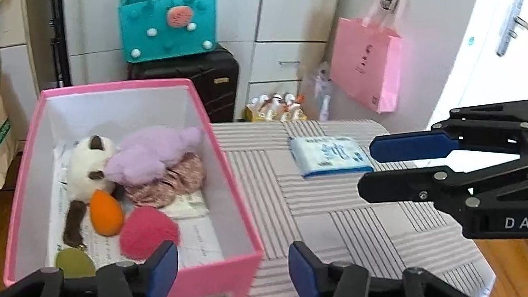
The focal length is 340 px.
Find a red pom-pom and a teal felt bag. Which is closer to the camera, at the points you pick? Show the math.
Red pom-pom: pixel (147, 226), depth ~ 35.1 cm
Teal felt bag: pixel (162, 23), depth ~ 93.4 cm
Depths: 35.1 < 93.4
Answer: red pom-pom
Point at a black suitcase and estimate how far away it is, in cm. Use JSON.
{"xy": [213, 70], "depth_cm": 106.2}
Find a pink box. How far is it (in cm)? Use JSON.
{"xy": [114, 110], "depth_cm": 44.8}
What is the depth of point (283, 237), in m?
0.413
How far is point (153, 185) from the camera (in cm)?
37.9
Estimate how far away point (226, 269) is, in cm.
25.7
